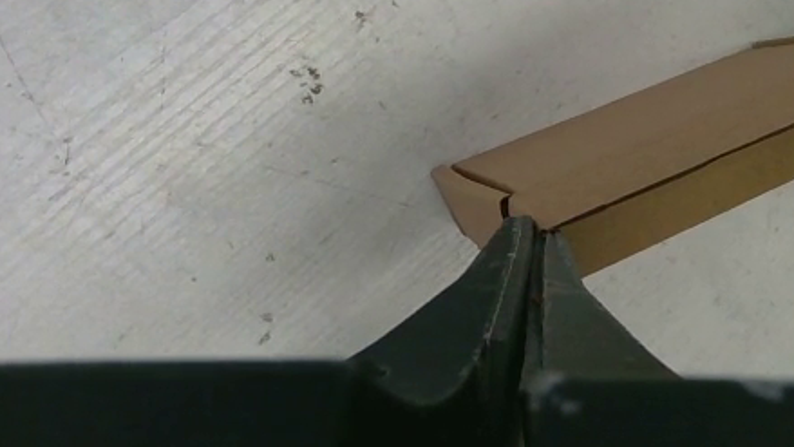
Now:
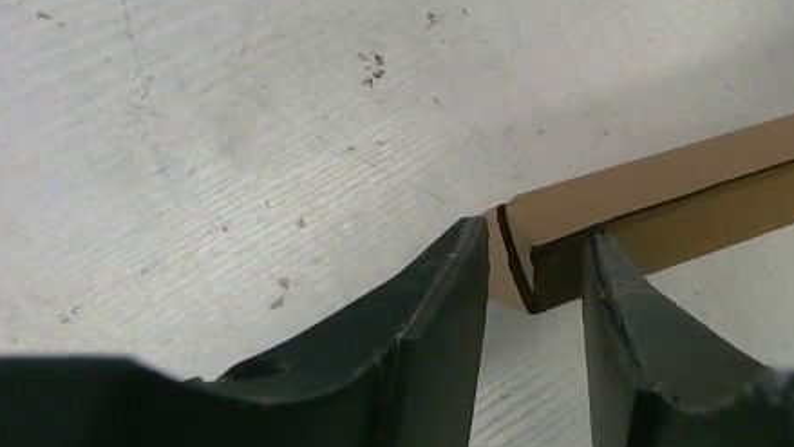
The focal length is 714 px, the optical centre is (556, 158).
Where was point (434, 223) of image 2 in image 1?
[404, 229]
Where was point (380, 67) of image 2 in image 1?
[317, 81]
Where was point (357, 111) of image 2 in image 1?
[301, 132]
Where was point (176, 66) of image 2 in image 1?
[93, 121]
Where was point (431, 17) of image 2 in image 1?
[360, 16]
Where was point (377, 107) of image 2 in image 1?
[321, 124]
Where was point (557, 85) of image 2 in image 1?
[504, 66]
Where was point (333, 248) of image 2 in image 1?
[308, 274]
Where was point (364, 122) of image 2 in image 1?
[311, 142]
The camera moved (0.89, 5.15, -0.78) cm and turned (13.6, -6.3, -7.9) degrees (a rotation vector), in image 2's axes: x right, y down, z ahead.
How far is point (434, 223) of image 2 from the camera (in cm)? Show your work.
In image 1: (404, 229)
Lens distortion: small
Corrected for the turn = (404, 229) rotated by (-13.6, 6.3, 7.9) degrees = (459, 387)
Disparity in y = 387 − 223 = 164 px
Pixels from centre = 387 − 158 = 229 px
Depth = (focal length × move down − pixels from centre × move ahead) / disparity = (714 × 5.15 − 229 × (-0.78)) / 164 = (3677.1 − (-178.62)) / 164 = 3855.72 / 164 = 23.5 cm
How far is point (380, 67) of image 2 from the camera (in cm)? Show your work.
In image 1: (317, 81)
Lens distortion: small
Corrected for the turn = (317, 81) rotated by (-13.6, 6.3, 7.9) degrees = (403, 225)
Disparity in y = 225 − 67 = 158 px
Pixels from centre = 225 − 158 = 67 px
Depth = (focal length × move down − pixels from centre × move ahead) / disparity = (714 × 5.15 − 67 × (-0.78)) / 158 = (3677.1 − (-52.26)) / 158 = 3729.36 / 158 = 23.6 cm
